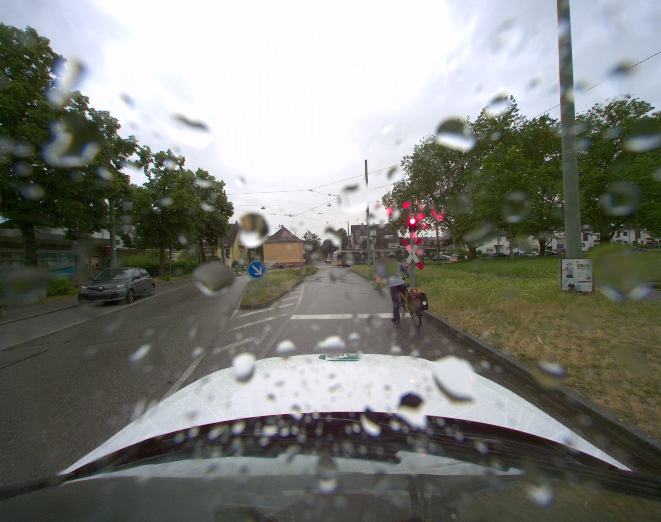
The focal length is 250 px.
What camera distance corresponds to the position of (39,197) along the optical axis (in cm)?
1354

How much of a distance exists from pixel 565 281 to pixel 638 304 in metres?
1.50

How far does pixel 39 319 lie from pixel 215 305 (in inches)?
212

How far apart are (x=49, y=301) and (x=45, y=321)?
17.9ft

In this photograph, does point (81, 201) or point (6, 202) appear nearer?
point (6, 202)

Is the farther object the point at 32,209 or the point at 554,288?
the point at 32,209

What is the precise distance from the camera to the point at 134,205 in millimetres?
21170

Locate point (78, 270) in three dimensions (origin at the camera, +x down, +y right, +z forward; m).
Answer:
(0.73, -20.61, 21.29)

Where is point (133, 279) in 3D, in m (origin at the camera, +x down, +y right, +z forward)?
(0.80, -8.67, 11.40)

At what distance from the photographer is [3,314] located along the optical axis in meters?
8.43

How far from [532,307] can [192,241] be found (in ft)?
99.8

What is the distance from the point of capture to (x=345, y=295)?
1043 cm

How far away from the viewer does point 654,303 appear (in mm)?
5469

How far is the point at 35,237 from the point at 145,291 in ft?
21.6

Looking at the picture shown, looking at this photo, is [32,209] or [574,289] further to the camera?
[32,209]

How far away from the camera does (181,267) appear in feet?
109

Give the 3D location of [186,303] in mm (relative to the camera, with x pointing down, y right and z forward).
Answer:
(1672, -5696, 10225)

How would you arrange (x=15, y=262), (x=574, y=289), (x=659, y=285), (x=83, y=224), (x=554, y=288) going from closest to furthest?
(x=574, y=289) → (x=554, y=288) → (x=659, y=285) → (x=83, y=224) → (x=15, y=262)

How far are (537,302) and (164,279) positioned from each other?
996 inches

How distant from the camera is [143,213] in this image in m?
20.0

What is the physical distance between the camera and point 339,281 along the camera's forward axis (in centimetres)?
1658

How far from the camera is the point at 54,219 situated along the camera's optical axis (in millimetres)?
13723

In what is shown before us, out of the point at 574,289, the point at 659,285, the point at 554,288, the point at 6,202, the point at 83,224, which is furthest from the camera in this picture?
the point at 83,224
